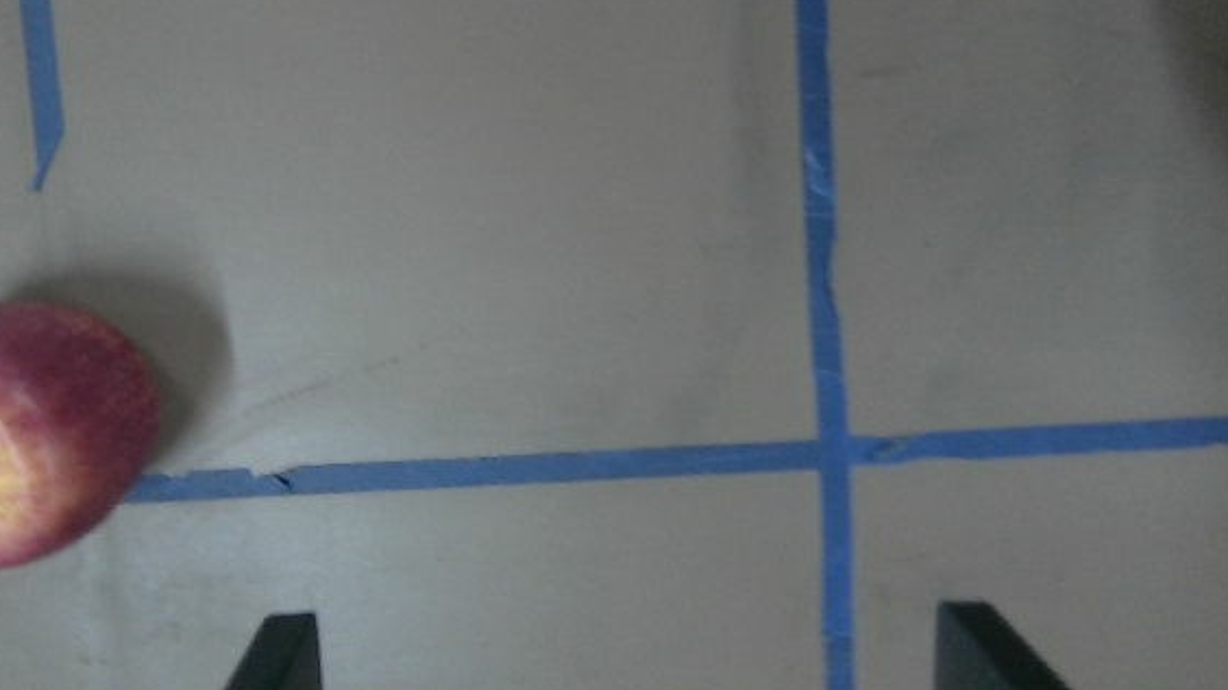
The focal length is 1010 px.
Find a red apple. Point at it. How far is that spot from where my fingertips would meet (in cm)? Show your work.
Where the fingertips would meet: at (621, 630), depth ≈ 16.0 cm
Red apple: at (7, 427), depth ≈ 27.3 cm
Ahead = object depth - fingertip depth = 27.3 - 16.0 = 11.3 cm
Right of the fingertips ≈ -15.7 cm
Down from the fingertips ≈ -1.4 cm
Straight-line distance = √(ahead² + right² + down²) = √(11.3² + (-15.7)² + (-1.4)²) = 19.4 cm
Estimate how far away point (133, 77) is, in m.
0.32
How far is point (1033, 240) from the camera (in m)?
0.32
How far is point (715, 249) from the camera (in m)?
0.32
